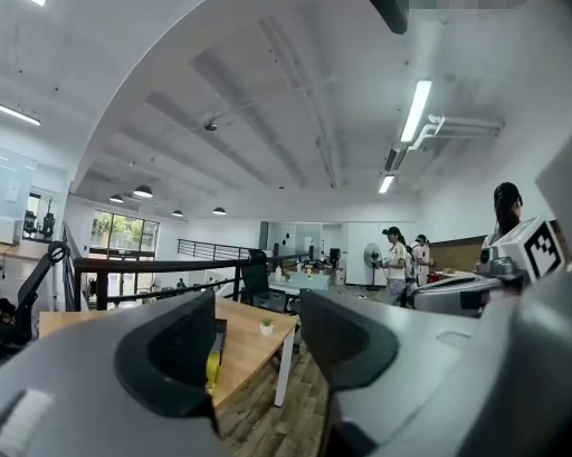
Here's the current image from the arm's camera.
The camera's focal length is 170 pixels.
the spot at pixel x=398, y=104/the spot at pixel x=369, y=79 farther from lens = The spot at pixel x=398, y=104.
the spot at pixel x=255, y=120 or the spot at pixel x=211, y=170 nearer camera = The spot at pixel x=255, y=120.
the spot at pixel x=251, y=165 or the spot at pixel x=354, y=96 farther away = The spot at pixel x=251, y=165.
